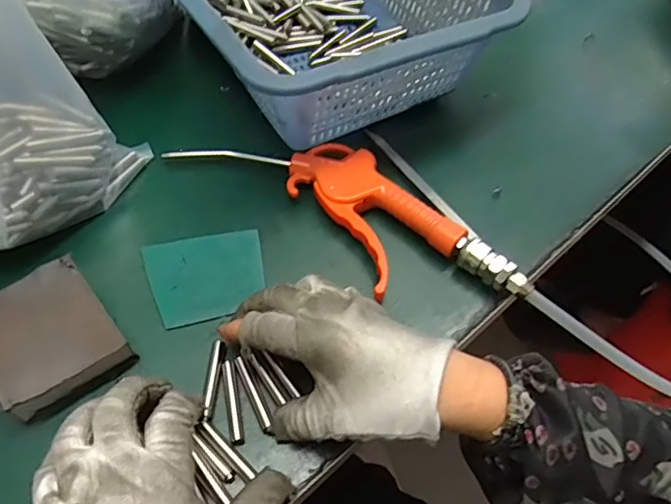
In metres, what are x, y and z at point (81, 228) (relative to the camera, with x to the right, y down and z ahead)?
(-0.187, -0.018, 0.389)

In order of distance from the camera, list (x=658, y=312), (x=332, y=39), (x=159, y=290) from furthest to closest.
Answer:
(x=658, y=312) > (x=332, y=39) > (x=159, y=290)

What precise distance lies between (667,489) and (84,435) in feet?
0.91

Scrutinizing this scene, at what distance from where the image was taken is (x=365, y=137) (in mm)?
440

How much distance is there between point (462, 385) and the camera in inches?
9.96

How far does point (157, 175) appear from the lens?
0.42m

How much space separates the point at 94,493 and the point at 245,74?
260 mm

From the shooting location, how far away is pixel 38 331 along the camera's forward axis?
0.30m

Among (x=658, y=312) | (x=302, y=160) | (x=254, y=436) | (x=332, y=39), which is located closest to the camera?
(x=254, y=436)

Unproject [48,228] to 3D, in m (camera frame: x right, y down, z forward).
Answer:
(-0.198, -0.016, 0.364)

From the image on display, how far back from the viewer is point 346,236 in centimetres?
37.9

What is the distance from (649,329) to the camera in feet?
2.79

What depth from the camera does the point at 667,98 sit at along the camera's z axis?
0.48 metres

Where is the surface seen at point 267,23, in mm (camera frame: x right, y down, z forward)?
(-65, -217, 501)

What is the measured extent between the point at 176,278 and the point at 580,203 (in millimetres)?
426

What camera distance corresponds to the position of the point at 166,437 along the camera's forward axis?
0.25 m

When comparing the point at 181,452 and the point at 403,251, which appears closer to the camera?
the point at 181,452

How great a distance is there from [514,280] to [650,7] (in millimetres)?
455

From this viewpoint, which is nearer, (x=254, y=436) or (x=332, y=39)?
(x=254, y=436)

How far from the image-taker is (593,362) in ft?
3.17

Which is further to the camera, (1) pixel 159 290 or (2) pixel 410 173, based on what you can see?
(2) pixel 410 173

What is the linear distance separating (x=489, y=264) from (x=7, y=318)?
298 millimetres

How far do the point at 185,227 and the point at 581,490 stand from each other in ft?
0.99
